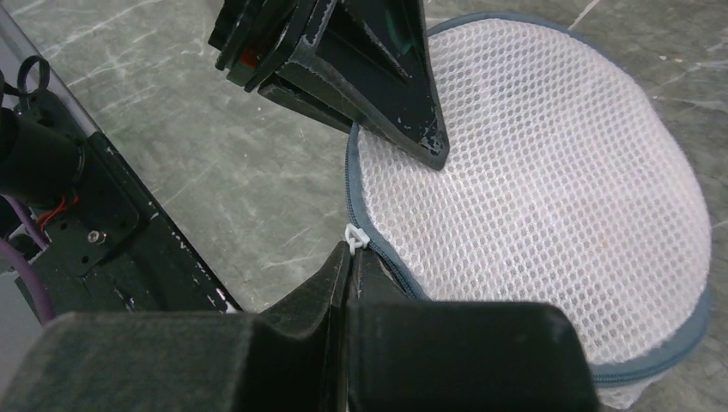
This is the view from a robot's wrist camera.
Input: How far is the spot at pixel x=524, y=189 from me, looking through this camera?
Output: Roughly 6.3 inches.
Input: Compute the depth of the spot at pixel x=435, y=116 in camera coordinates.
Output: 6.0 inches.
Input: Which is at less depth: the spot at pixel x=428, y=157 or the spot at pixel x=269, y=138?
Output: The spot at pixel x=428, y=157 sits closer.
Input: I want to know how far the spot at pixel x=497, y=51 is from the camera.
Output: Maybe 6.6 inches.
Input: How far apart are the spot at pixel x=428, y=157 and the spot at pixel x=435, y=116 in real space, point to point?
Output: 0.7 inches or so.
